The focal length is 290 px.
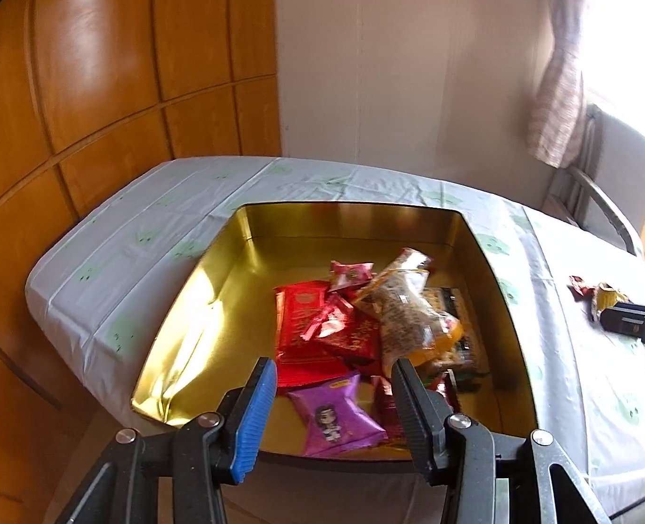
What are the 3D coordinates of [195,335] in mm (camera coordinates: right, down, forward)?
(-121, 67, 250)

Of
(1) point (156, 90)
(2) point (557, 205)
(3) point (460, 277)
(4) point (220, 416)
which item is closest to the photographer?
(4) point (220, 416)

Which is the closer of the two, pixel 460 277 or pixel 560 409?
pixel 560 409

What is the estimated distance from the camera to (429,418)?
0.236 ft

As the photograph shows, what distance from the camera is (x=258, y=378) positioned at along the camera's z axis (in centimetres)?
9.7

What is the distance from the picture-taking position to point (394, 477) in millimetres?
153

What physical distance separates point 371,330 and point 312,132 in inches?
54.74

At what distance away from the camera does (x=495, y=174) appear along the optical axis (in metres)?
1.18

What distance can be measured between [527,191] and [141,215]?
1.53m

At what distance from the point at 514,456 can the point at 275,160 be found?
0.64 metres

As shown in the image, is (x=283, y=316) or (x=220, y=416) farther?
(x=283, y=316)

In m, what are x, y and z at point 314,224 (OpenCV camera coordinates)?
(-0.010, -0.046, 0.359)

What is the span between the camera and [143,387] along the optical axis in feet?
0.56

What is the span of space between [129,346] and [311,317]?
0.20 meters

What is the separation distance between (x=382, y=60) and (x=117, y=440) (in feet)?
4.69

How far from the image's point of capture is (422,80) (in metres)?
1.06

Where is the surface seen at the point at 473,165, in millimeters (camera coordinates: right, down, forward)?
(715, -478, 1203)

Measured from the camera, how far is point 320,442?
0.16 metres

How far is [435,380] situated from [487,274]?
11.8cm

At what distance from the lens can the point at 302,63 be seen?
3.867 feet

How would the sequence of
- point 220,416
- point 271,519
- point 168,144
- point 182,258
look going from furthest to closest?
point 168,144 → point 182,258 → point 271,519 → point 220,416

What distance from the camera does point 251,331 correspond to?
260 mm

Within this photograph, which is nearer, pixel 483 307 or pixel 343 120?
pixel 483 307
